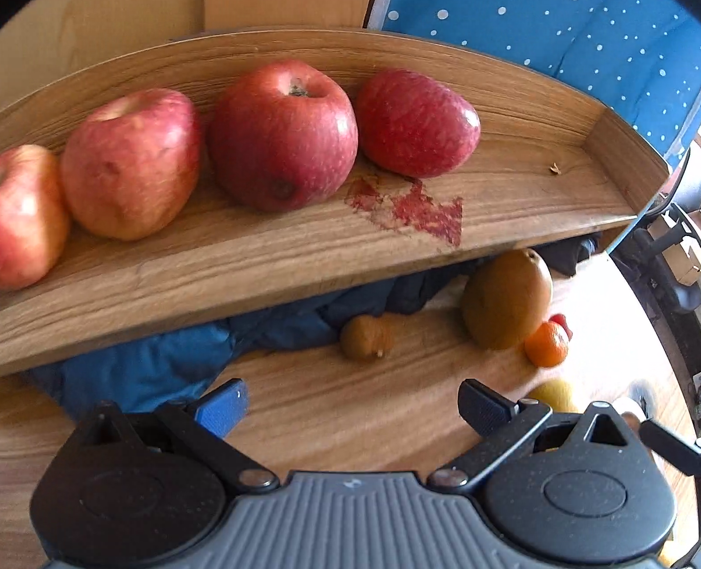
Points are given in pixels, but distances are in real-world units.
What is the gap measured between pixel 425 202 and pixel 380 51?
93 millimetres

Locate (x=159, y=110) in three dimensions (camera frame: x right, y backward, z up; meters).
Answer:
(-0.071, -0.096, 0.066)

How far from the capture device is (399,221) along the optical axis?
0.523ft

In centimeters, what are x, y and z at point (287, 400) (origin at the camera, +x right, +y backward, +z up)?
(-3.4, -16.8, -6.2)

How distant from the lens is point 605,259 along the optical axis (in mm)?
297

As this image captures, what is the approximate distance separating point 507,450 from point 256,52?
0.191 metres

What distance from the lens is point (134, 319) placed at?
0.109m

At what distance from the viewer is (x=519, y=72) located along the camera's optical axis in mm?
189

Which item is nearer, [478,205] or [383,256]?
[383,256]

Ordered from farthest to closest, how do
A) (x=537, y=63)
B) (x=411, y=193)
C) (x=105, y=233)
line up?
(x=537, y=63), (x=411, y=193), (x=105, y=233)

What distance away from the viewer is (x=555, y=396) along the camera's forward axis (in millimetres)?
144

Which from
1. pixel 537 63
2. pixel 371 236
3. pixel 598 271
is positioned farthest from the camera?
pixel 598 271

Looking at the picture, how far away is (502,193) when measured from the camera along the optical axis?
0.194 m

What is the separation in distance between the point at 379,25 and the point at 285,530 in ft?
0.743

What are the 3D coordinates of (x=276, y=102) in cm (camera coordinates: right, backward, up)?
(-2.8, -10.9, 6.9)

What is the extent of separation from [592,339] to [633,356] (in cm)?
6.7

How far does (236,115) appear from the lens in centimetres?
11.0

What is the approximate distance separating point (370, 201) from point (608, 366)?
248 millimetres

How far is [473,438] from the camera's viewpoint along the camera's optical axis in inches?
6.73

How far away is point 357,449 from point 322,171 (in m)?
0.137

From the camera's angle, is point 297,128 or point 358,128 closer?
point 297,128

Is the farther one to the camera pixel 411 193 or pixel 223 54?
pixel 411 193

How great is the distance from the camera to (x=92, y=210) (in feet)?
0.316
